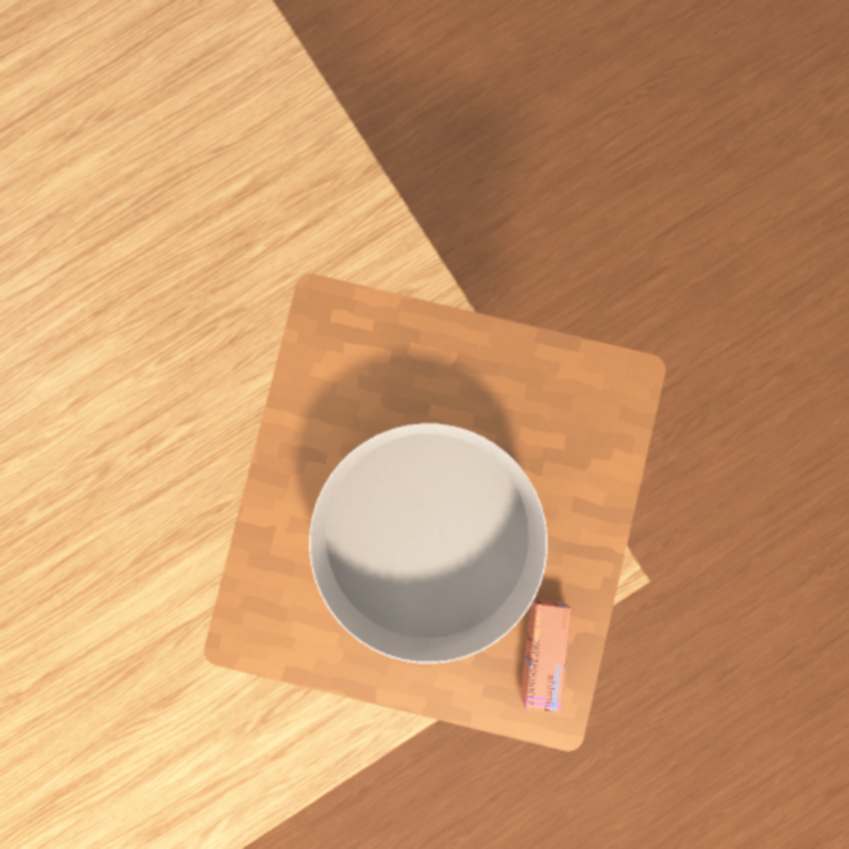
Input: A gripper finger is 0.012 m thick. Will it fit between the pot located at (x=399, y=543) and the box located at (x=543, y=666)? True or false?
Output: true
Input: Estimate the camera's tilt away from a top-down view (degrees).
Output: 4 deg
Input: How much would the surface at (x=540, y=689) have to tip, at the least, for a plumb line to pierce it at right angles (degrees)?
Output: 0 deg
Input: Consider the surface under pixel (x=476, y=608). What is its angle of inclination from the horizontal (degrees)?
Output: 0 deg
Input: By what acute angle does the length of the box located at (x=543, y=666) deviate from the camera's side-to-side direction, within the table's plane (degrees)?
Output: 83 deg
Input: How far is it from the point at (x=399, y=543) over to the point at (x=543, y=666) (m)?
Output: 0.186 m
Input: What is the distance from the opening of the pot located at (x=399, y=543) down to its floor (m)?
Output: 0.109 m
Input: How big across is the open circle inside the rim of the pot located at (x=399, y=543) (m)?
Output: 0.212 m
